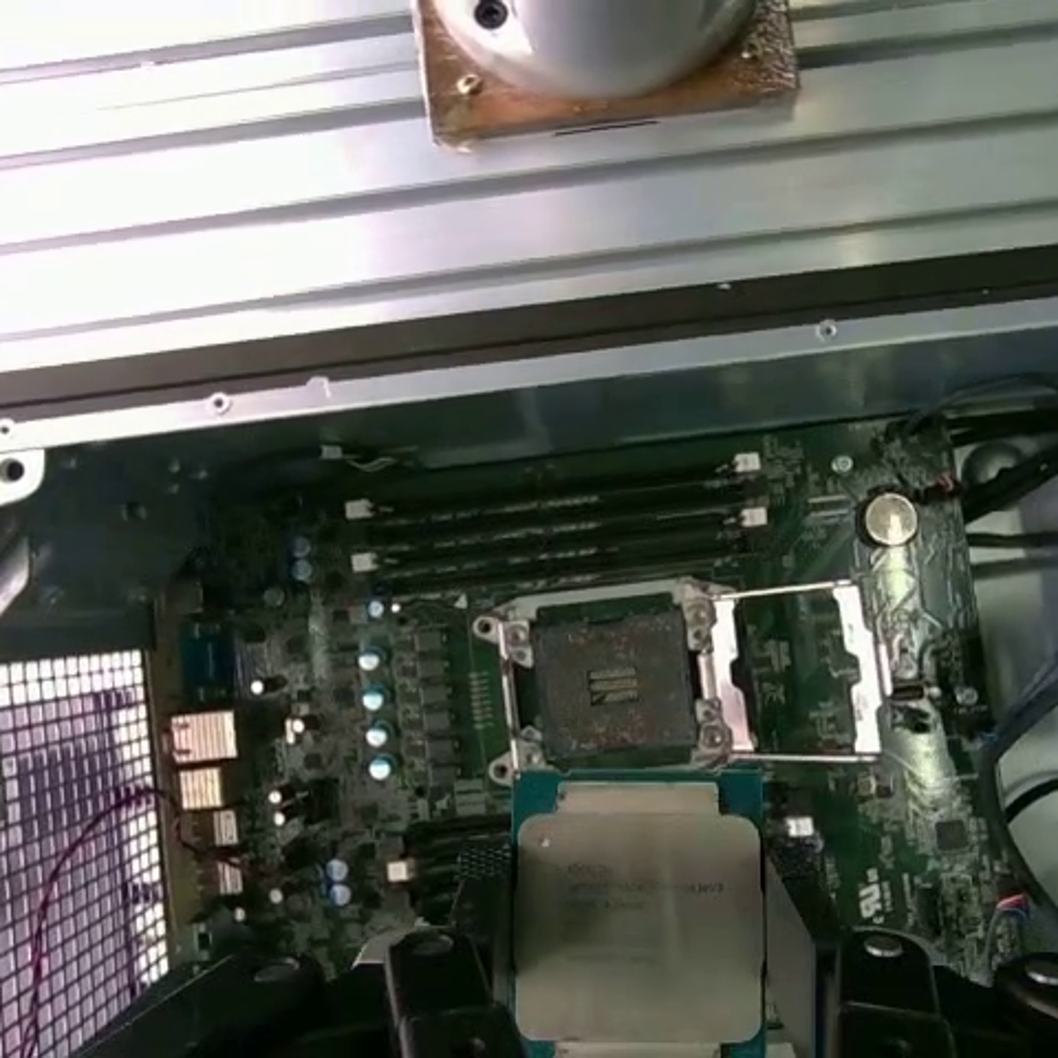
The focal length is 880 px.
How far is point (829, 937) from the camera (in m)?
0.117
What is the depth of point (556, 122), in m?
0.367
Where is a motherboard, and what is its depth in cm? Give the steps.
Pixel: (406, 638)
Endpoints: (169, 730), (984, 697)
Size in the image = sqrt((984 - 169)^2 + (730 - 697)^2) = 816 px
Real size: about 30.3 cm
Depth = focal length * real size / size in the image = 880 * 30.3 / 816 = 32.7 cm
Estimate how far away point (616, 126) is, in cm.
37.1
